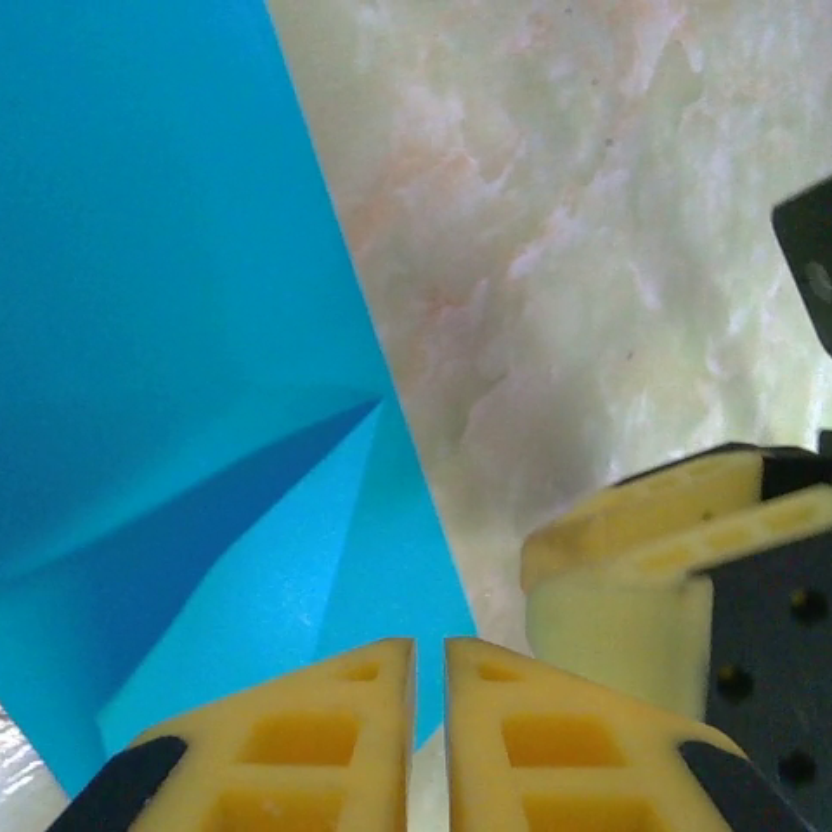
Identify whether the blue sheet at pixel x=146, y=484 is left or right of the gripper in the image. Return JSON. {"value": "left"}
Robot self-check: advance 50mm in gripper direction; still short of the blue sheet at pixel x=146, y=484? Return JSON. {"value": false}
